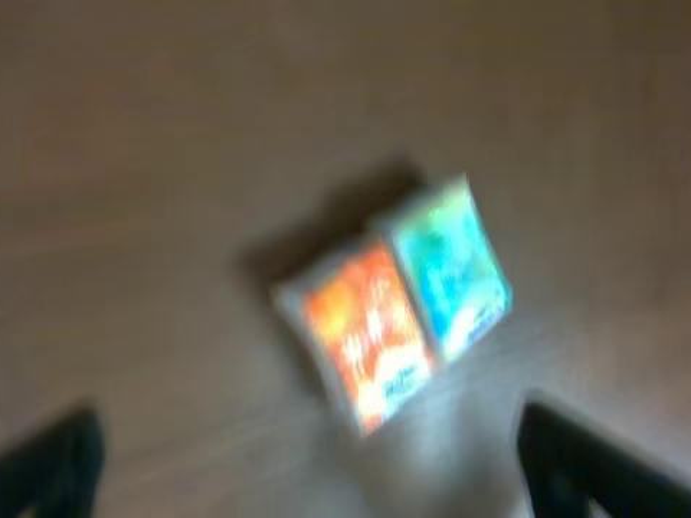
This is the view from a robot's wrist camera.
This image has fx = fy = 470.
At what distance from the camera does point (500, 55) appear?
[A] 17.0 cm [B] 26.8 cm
[B] 26.8 cm
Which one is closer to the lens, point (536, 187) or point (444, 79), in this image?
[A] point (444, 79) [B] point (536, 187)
[A] point (444, 79)
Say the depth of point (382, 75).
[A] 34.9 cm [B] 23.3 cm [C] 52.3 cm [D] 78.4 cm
[B] 23.3 cm
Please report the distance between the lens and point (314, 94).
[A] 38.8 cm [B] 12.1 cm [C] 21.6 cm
[C] 21.6 cm
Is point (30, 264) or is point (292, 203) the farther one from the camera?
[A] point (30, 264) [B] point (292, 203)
[B] point (292, 203)
